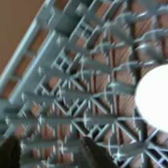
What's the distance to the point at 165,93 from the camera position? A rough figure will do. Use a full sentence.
Along the camera's viewing axis, the point at 165,93 is 19 cm out.

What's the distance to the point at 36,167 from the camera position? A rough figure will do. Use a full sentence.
Along the camera's viewing axis, the point at 36,167 is 38 cm out.

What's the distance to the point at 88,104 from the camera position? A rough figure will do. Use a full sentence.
Along the camera's viewing axis, the point at 88,104 is 34 cm out.

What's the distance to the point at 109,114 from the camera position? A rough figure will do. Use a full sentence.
Along the camera's viewing axis, the point at 109,114 is 32 cm out.

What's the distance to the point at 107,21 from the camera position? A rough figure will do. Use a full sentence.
Along the camera's viewing axis, the point at 107,21 is 35 cm out.

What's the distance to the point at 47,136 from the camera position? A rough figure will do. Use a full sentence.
Along the camera's viewing axis, the point at 47,136 is 38 cm out.

